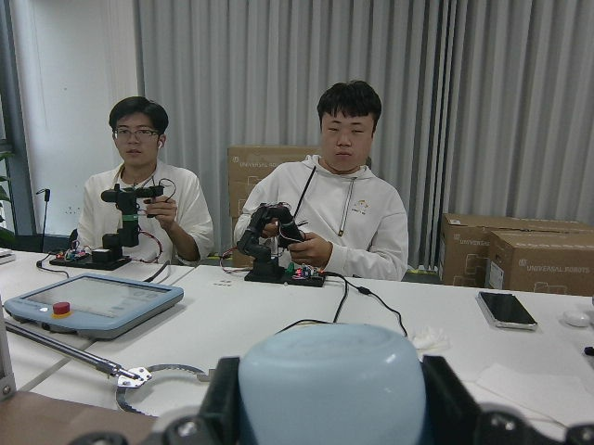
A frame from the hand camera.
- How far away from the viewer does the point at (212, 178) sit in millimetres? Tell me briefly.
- 3484 mm from the camera.
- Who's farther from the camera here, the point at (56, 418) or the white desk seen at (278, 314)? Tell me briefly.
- That's the white desk seen at (278, 314).
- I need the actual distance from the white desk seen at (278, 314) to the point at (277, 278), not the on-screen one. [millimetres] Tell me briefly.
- Just about 189 mm.
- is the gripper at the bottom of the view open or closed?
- i can't tell for sure, since its fingertips aren't clearly visible in this view.
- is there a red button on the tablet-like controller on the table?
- yes, there's a red button on it.
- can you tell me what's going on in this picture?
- two people in white tops sit at a white table holding small black robotic arms, with a teach pendant, a phone and cardboard boxes around them.
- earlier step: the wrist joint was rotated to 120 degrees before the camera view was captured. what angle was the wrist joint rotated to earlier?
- 120 degrees
